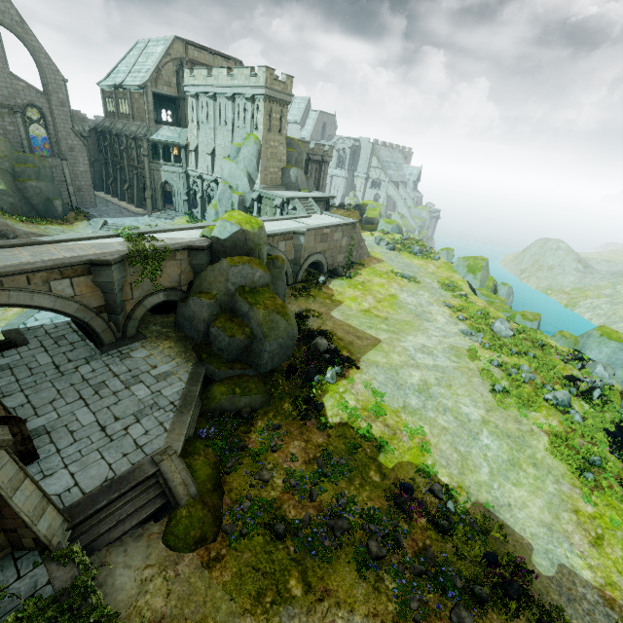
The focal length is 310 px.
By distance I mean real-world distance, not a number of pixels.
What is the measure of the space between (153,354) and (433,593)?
15.7 meters

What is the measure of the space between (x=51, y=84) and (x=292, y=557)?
50.1 m

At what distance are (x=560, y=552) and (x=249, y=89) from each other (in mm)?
40013

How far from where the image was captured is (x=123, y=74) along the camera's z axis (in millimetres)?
41719

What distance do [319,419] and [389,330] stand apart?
9681 millimetres

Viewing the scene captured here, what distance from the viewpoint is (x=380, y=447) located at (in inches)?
552

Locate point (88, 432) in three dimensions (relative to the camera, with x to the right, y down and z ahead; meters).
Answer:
(-8.71, 4.73, 12.15)

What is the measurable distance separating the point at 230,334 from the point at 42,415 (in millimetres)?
8109

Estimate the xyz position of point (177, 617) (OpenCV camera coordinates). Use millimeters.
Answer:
(-3699, 8461, 8609)

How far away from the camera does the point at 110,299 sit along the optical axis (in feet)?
51.8

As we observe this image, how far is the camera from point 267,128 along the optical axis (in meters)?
32.3

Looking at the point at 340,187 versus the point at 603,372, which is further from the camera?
the point at 340,187

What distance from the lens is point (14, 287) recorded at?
12.8 m

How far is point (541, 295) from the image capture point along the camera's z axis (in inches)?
2285

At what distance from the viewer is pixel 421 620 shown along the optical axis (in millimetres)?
9312

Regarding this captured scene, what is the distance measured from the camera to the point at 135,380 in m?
15.0

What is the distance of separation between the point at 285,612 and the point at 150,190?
45.8 meters

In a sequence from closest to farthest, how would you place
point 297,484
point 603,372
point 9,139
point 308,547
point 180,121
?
point 308,547
point 297,484
point 603,372
point 9,139
point 180,121

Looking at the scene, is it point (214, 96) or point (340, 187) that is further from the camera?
point (340, 187)

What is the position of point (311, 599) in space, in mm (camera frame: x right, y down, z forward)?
(-15, 8693, 9414)

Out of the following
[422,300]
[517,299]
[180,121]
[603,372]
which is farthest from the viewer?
[517,299]

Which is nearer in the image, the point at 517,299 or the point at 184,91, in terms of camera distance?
the point at 184,91

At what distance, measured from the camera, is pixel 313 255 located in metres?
28.3
